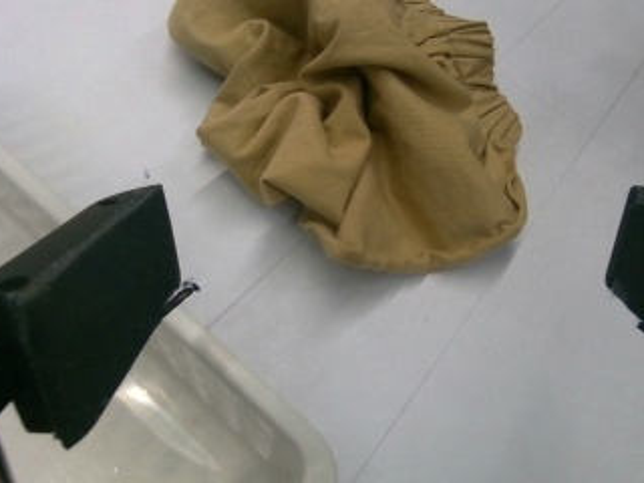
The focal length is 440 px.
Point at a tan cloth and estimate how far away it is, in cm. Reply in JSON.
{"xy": [363, 125], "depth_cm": 22.4}
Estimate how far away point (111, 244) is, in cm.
6.8
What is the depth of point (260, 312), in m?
0.209
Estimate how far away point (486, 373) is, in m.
0.212
